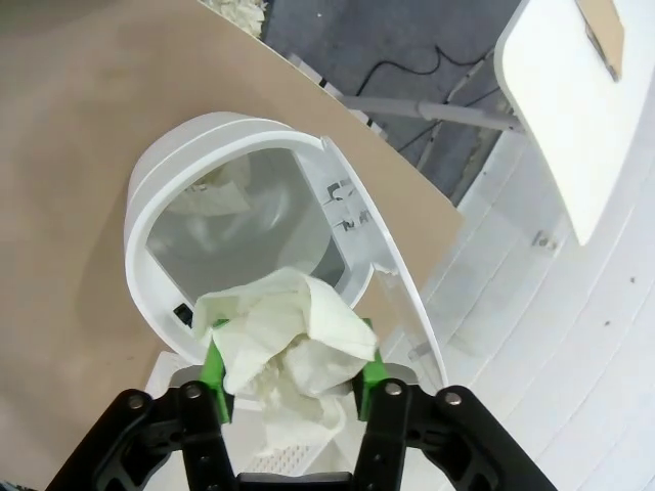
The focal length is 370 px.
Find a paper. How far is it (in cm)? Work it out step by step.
Position in the image: (292, 343)
Endpoints: (226, 391), (354, 314)
Size in pixels = √((354 - 226)² + (391 - 314)²) = 149 px
Physical size ≈ 4.8 cm
Depth = focal length × physical size / size in pixels = 370 × 4.8 / 149 = 11.9 cm
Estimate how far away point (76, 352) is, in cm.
28.6
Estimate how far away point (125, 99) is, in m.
0.229
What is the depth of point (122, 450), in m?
0.077
